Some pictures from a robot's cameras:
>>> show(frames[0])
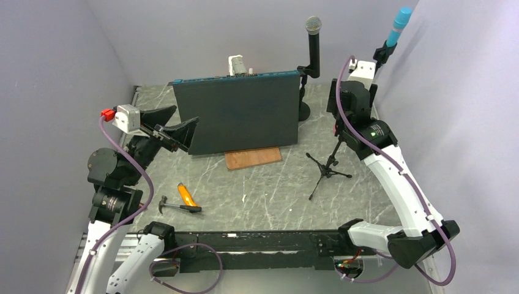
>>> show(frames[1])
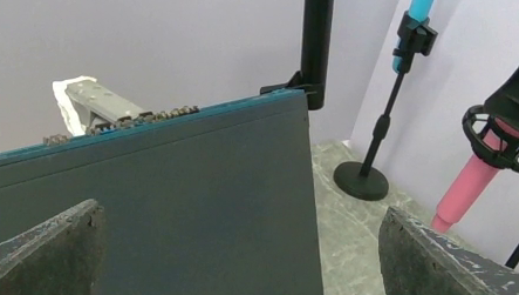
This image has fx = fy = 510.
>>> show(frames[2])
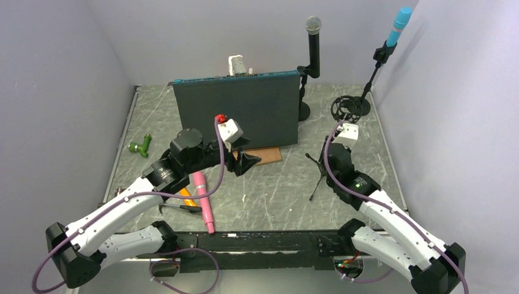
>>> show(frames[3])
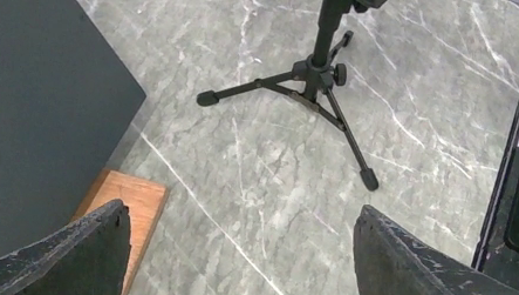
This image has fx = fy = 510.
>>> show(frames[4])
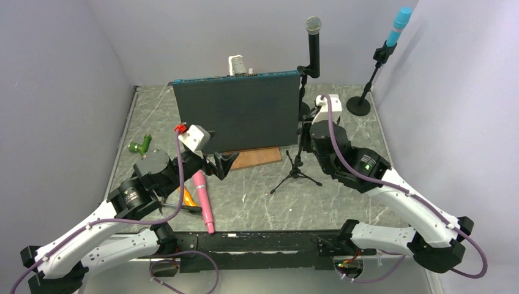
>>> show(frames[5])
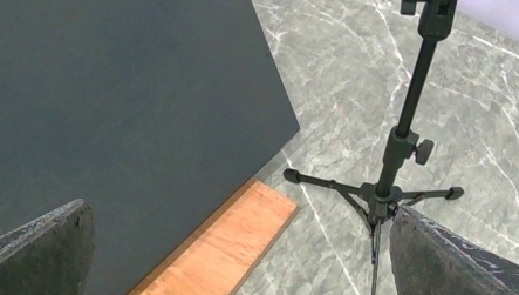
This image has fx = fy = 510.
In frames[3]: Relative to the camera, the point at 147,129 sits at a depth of 19.9 inches.
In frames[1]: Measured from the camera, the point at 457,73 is 35.9 inches away.
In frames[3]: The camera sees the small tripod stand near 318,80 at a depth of 19.5 inches.
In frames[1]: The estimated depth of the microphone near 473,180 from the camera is 22.3 inches.
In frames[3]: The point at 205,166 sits 19.3 inches from the camera.
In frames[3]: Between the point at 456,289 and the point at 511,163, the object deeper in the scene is the point at 511,163.
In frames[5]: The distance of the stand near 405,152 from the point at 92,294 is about 11.8 inches.
